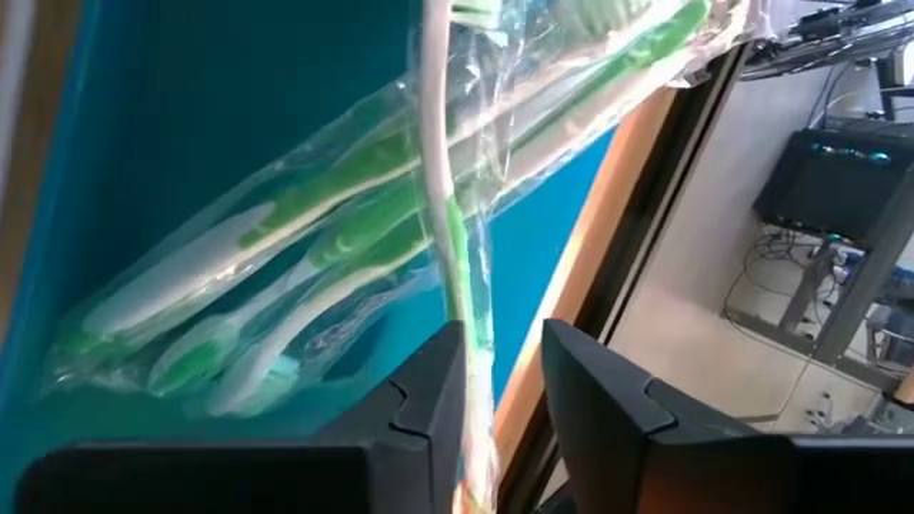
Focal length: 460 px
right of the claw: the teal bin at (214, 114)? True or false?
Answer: false
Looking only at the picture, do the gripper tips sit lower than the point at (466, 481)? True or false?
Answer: False.
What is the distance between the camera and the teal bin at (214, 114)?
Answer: 11.3 centimetres or so.
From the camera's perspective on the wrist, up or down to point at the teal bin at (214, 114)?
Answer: It's up.
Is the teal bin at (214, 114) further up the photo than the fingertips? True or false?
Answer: True.
